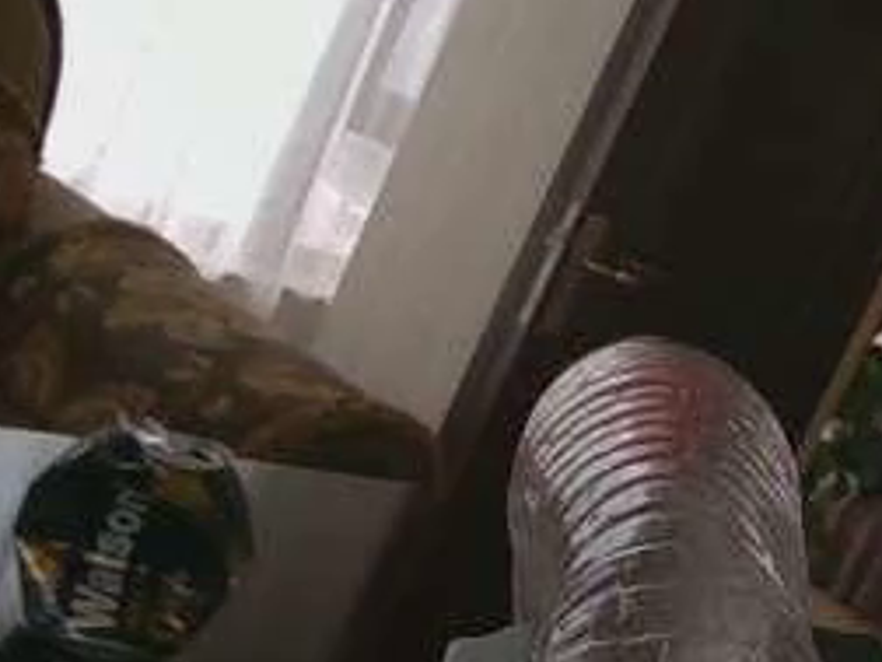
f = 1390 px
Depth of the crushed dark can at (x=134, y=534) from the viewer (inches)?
23.4 inches
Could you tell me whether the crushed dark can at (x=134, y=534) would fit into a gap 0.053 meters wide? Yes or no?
no
